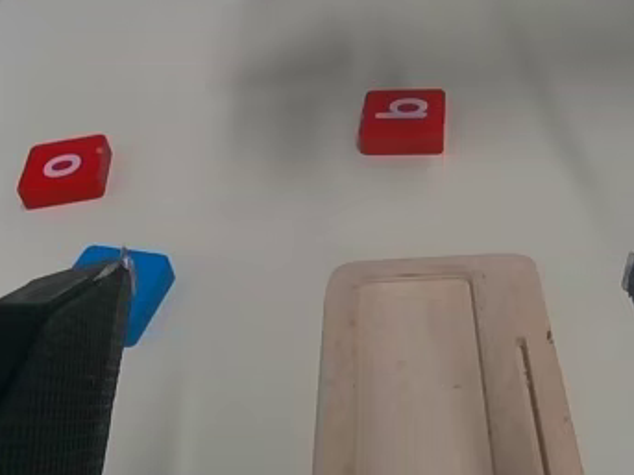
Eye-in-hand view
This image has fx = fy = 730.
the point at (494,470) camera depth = 0.170m
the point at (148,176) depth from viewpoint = 0.286m
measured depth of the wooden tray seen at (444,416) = 0.181m
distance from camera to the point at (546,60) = 0.311m
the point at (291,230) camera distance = 0.248m
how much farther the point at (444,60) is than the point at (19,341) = 0.250m
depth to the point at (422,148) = 0.270m
